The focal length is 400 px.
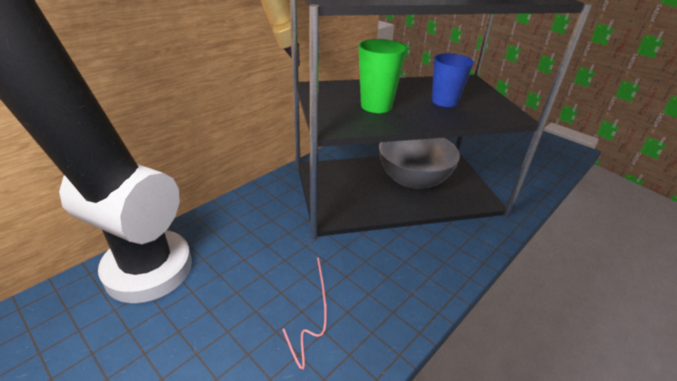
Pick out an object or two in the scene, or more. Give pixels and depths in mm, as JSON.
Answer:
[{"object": "cup", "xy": [380, 72], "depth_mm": 647}, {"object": "bowl", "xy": [419, 160], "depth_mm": 912}]

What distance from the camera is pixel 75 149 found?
446 millimetres

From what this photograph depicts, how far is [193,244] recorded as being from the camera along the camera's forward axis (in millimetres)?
708

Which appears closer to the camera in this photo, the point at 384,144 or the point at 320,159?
the point at 384,144

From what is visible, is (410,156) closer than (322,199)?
No

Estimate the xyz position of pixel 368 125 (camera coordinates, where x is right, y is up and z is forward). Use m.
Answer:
(0.050, 0.109, 0.660)

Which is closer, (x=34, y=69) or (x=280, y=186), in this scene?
(x=34, y=69)

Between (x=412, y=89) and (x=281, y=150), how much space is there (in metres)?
0.615

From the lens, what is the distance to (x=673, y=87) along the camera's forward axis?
2.144 metres

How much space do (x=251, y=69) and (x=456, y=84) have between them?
23.56 inches

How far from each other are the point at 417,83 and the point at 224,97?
1.715ft

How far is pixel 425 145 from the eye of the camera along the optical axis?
0.908m

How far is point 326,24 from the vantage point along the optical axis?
3.924ft

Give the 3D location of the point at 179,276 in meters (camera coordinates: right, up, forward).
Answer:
(-0.251, -0.135, 0.623)

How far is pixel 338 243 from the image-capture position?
0.725 m

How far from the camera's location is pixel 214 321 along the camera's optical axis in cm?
58.4

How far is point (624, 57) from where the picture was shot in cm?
228.1

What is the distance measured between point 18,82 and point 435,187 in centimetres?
71.1
